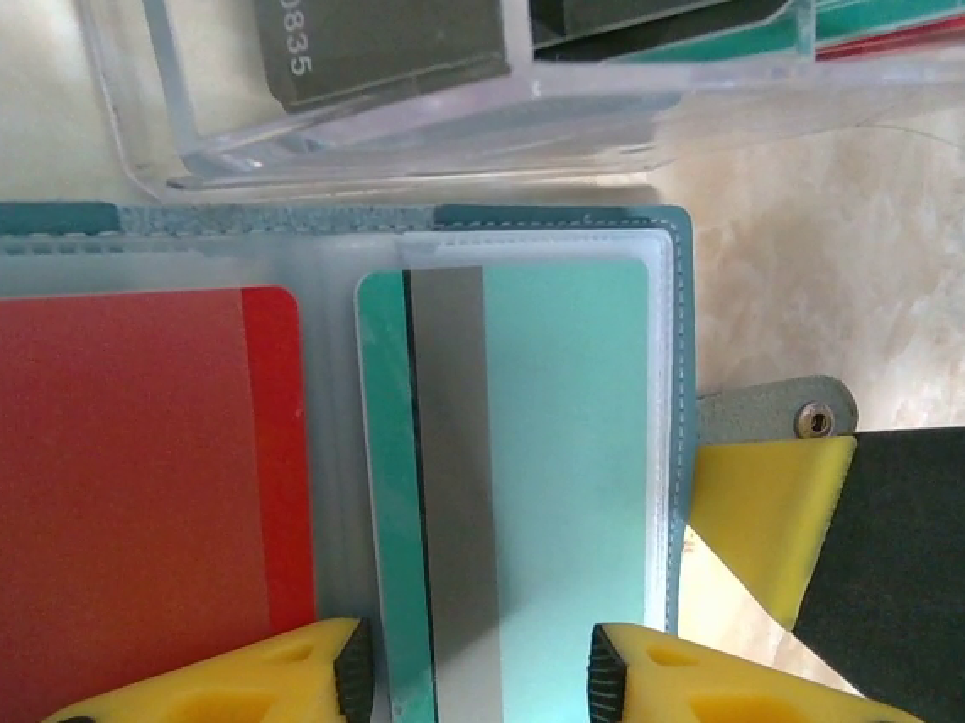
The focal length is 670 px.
* **the red card at column 119, row 507 horizontal side vs hand:** left
* **remaining stroke from the jaw tips to the dark card at column 387, row 41 (inches):** 0.2
* **fingertip-to-teal card at column 531, row 507 displacement (inches; positive means left and up and forward):** (-0.3, +0.6, +0.6)
* **up-down alignment to the dark card at column 387, row 41, tool frame (inches; count up as positive):** +3.0
